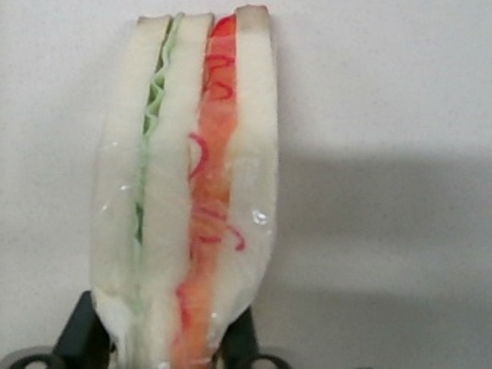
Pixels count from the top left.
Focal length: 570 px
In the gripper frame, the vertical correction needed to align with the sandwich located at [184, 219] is 1.5 inches up.
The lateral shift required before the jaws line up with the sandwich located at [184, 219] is 0.2 inches to the right.
